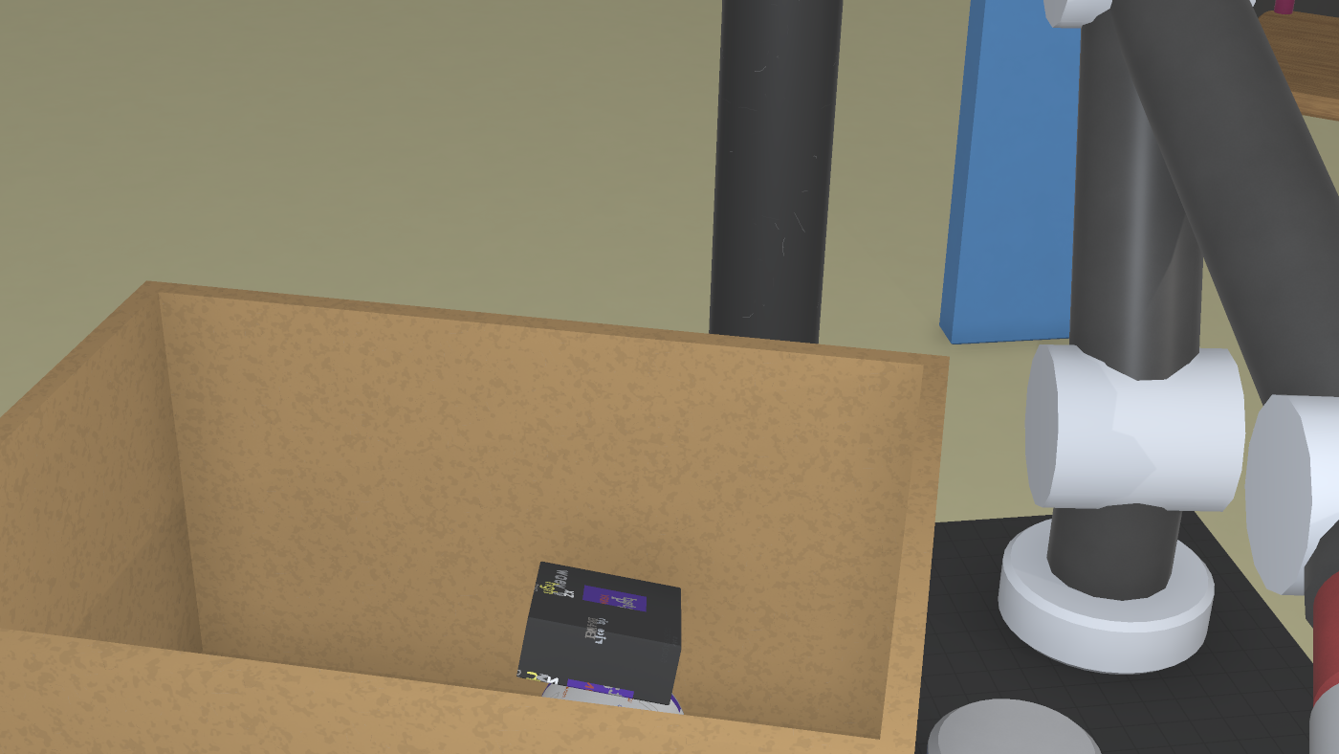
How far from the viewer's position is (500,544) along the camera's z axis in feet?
3.023

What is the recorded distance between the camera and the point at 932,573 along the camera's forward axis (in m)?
1.075

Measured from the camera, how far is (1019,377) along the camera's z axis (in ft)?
8.772

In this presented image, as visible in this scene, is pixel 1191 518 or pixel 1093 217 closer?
pixel 1093 217

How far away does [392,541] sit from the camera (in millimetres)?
932

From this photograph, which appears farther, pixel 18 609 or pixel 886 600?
pixel 886 600

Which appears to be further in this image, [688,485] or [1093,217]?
[1093,217]

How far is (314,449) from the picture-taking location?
36.02 inches

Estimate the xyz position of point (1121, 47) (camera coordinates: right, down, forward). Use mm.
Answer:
(236, -172, 937)

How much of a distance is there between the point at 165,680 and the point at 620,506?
1.046 ft

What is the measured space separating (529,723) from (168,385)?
15.41 inches

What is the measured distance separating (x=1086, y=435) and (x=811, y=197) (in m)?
0.199

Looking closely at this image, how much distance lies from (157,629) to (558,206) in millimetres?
2356

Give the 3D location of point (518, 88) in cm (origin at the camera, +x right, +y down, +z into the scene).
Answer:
(-32.1, -61.4, 382.6)

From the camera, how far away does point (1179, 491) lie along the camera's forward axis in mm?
950

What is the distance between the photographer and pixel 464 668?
96.2 cm

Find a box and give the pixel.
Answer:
(603, 633)

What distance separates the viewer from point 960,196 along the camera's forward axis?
8.776 feet
